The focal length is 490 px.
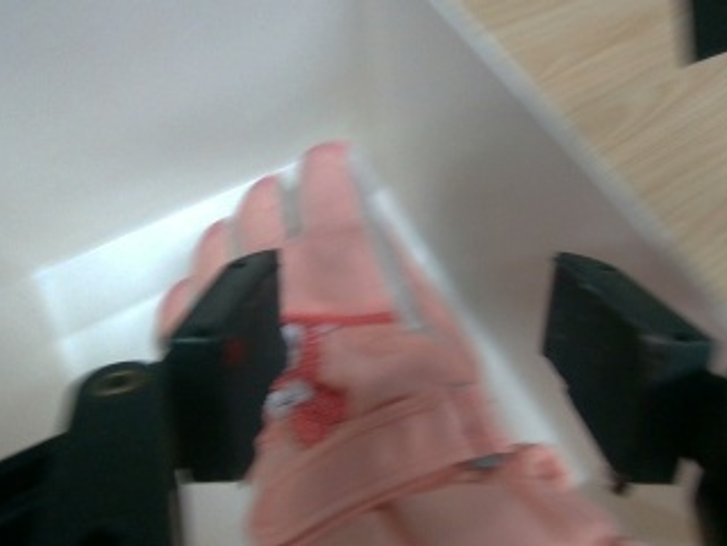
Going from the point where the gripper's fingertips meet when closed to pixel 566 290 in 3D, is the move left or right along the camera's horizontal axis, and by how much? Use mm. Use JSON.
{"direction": "right", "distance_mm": 28}

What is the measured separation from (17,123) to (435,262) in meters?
0.21

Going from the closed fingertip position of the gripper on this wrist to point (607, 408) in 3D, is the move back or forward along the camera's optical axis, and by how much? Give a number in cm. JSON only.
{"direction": "back", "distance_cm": 3.1}

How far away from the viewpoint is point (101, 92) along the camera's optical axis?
21.3 centimetres

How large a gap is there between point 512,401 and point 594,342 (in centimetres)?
18.6

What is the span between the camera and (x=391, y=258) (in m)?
0.17

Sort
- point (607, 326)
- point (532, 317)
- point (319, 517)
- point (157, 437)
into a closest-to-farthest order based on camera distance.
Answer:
point (157, 437) < point (607, 326) < point (319, 517) < point (532, 317)

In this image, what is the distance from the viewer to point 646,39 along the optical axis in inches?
15.16

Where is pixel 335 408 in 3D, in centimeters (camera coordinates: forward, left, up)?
(14.3, 0.8, -3.9)

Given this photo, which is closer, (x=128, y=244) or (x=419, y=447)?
(x=419, y=447)

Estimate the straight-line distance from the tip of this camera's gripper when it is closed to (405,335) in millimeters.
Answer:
41

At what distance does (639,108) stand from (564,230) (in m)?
0.24

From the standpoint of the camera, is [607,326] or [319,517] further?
[319,517]

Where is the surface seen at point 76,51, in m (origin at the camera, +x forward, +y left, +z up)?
(0.194, 0.113, 0.087)

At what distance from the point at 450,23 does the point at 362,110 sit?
113 millimetres

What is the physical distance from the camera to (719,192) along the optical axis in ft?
1.07

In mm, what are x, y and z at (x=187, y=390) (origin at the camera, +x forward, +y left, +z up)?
(73, 26, -17)

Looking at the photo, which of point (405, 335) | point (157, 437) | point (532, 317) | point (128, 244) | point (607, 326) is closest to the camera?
point (157, 437)

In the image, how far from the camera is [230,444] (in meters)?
0.07

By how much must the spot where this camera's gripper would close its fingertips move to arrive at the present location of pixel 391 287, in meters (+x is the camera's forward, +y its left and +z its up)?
(0.048, 0.002, 0.003)

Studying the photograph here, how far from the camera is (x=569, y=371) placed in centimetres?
9.4

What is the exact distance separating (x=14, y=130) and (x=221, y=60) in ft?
0.30

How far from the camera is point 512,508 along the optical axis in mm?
116

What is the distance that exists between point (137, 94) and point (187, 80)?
0.02m

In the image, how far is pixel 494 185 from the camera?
20.8cm

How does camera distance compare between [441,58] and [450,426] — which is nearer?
[450,426]

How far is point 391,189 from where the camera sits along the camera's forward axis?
0.30 metres
